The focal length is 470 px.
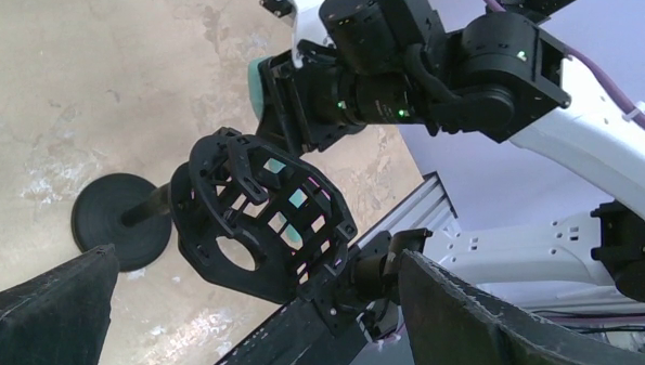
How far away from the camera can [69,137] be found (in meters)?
0.49

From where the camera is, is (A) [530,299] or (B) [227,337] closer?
(B) [227,337]

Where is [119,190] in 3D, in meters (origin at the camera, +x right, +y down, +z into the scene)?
(-0.227, 0.008, 0.501)

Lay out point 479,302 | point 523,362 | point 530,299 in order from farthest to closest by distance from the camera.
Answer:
point 530,299, point 479,302, point 523,362

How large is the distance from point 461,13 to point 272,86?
48.9 centimetres

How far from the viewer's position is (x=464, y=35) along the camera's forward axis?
35.0cm

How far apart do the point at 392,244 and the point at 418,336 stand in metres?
0.53

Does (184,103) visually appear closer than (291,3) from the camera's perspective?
No

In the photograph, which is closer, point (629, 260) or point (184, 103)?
point (629, 260)

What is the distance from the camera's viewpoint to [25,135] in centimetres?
45.9

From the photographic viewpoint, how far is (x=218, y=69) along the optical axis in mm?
649

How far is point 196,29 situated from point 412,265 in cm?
59.5

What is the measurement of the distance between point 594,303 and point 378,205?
1.326 feet

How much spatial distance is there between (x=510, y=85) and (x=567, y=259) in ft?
0.82

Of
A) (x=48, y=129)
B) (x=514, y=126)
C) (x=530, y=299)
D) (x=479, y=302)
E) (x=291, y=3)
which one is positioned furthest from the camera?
(x=530, y=299)

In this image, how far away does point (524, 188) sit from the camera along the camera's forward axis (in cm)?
83.7

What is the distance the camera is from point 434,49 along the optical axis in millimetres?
338

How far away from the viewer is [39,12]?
0.50 m

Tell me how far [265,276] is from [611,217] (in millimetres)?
377

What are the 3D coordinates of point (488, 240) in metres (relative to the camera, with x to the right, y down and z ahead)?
(0.193, 0.069, 0.565)

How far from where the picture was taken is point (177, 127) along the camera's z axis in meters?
0.58

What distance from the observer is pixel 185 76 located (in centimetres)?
60.9

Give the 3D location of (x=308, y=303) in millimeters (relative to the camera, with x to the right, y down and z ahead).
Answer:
(-21, 168, 646)
